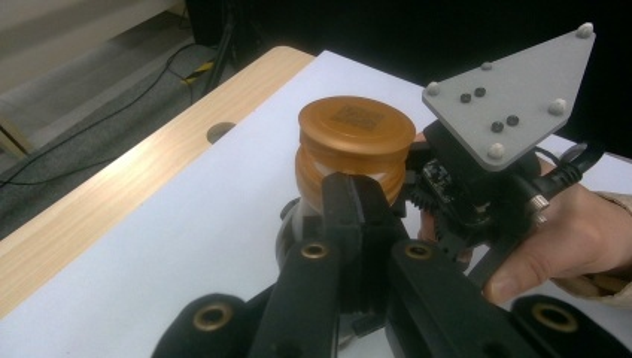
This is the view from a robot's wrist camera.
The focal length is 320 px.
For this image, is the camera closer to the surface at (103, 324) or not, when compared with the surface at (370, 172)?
No.

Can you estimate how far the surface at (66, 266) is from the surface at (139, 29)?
It comes to 198.2 cm.

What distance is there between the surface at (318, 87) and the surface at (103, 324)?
Roughly 41.3 cm.

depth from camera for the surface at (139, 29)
186.8 cm or so.

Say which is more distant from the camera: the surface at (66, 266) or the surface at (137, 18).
That would be the surface at (137, 18).

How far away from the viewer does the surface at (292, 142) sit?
Roughly 44.3 cm from the viewpoint.

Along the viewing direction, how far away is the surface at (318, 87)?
Somewhere near 52.2 cm.

